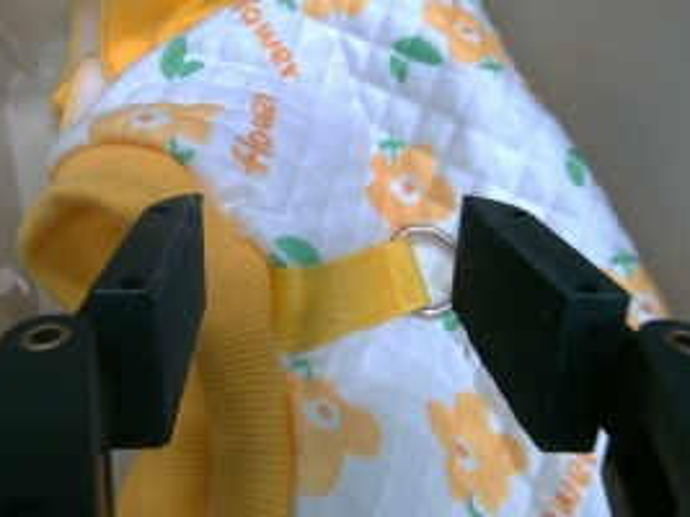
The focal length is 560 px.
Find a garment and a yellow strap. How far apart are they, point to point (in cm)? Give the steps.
Garment: at (332, 104), depth ≈ 16.0 cm
Yellow strap: at (334, 298), depth ≈ 13.2 cm
Offset across the image ≈ 5.1 cm
Depth offset = 16.0 − 13.2 = 2.8 cm
Straight-line distance = √(offset across the image² + depth offset²) = √(5.1² + 2.8²) = 5.8 cm
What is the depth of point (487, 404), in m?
0.14
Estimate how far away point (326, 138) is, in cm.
14.9
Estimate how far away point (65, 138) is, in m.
0.14
